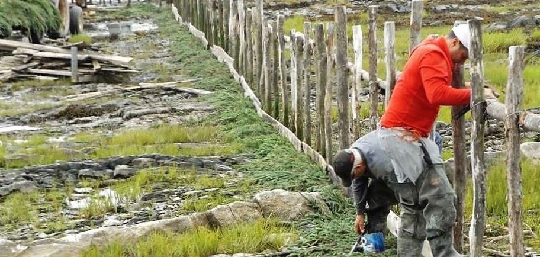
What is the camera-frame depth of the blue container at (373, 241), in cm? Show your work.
Edge pixels: (361, 243), (384, 243)
Actual span across the line of sight: about 15.4 cm
Apparent span = 384 - 361 = 23 px
Focal length: about 1310 px
Distance = focal length * actual span / apparent span = 1310 * 15.4 / 23 = 877.1 cm
